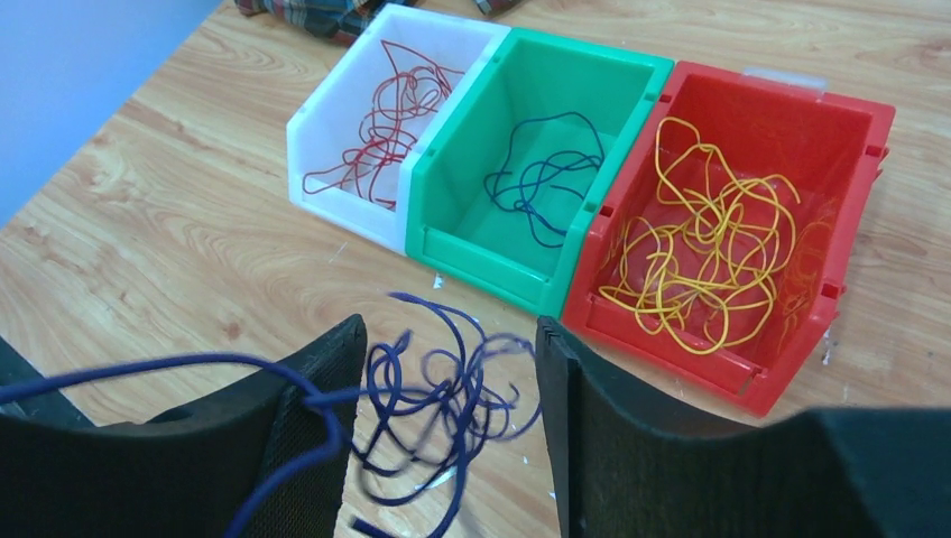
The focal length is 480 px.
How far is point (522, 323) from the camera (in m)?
0.34
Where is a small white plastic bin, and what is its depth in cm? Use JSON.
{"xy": [331, 129], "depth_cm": 38.4}
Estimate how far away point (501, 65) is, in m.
0.34
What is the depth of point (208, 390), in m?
0.37
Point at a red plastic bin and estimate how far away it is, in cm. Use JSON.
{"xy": [797, 133], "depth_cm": 29.4}
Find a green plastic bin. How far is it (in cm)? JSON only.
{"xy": [553, 75], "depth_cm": 36.0}
